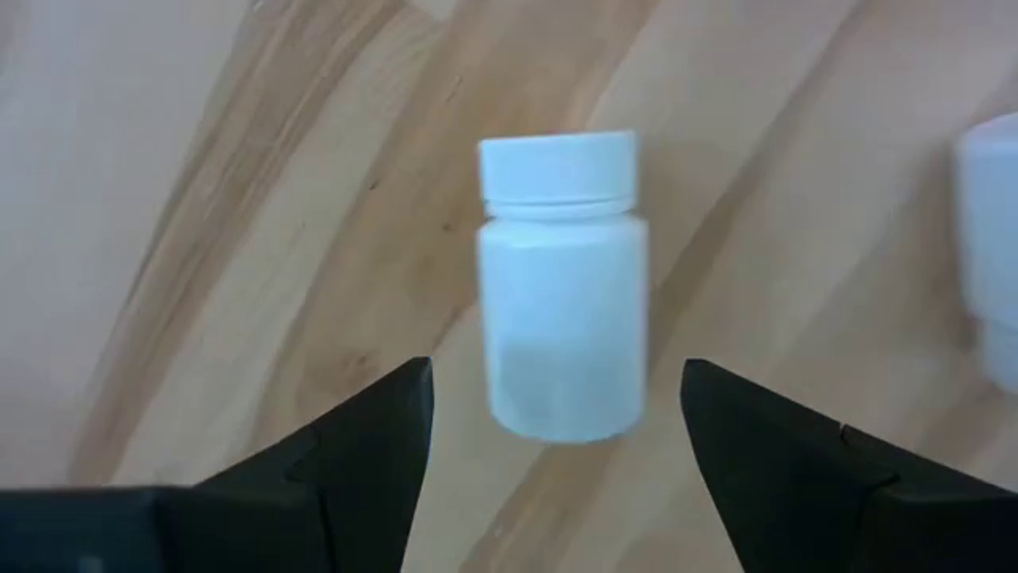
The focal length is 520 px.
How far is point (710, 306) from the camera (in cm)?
15.4
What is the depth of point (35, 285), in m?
0.144
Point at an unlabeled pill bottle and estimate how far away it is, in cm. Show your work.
Pixel: (563, 236)
Endpoints: (557, 136), (571, 441)
Size in the image = sqrt((571 - 557)**2 + (441 - 136)**2) = 305 px
True size ~ 6.8 cm
Depth = focal length * true size / size in the image = 520 * 6.8 / 305 = 11.6 cm
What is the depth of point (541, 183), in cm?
10.4
